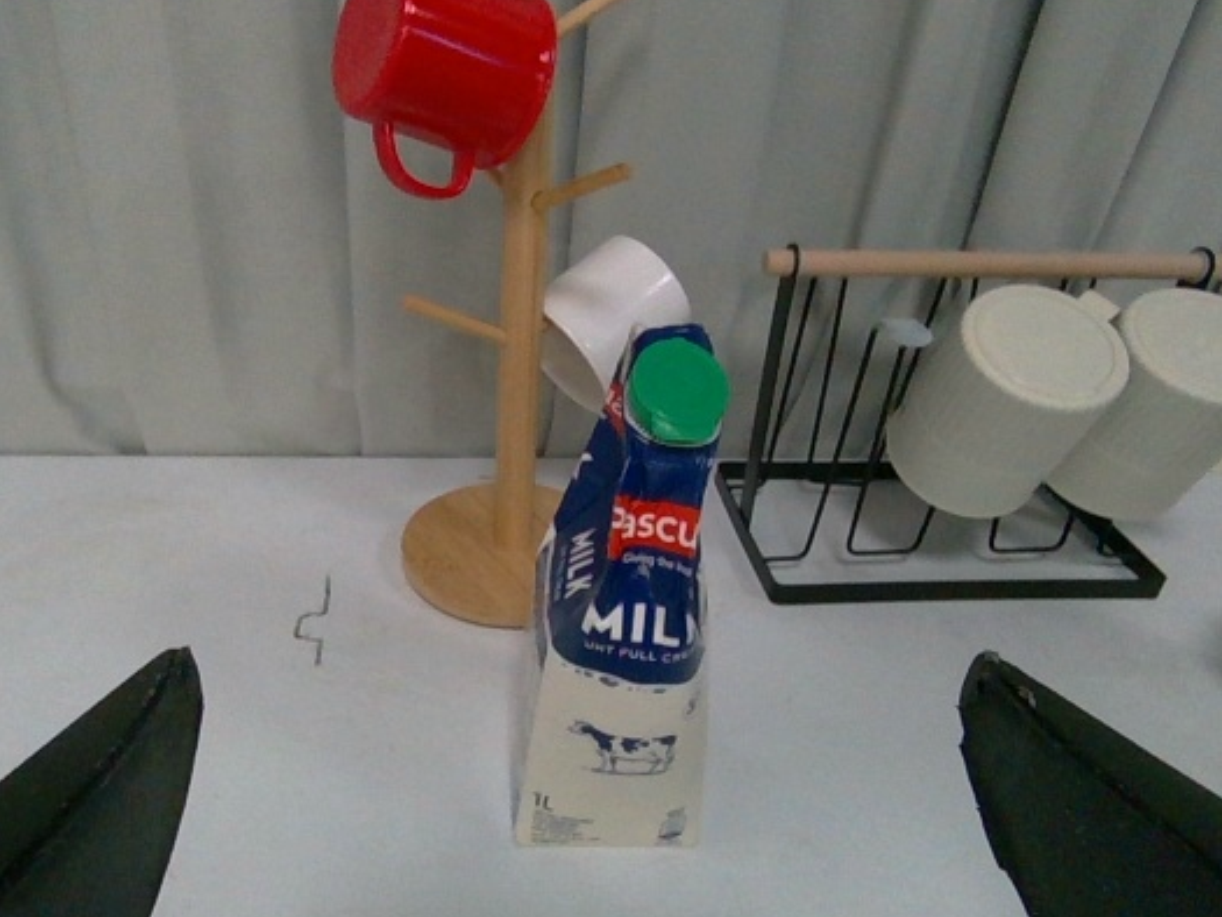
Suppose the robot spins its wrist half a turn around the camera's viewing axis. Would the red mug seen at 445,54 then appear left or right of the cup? right
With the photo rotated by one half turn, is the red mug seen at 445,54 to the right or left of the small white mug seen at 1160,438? right
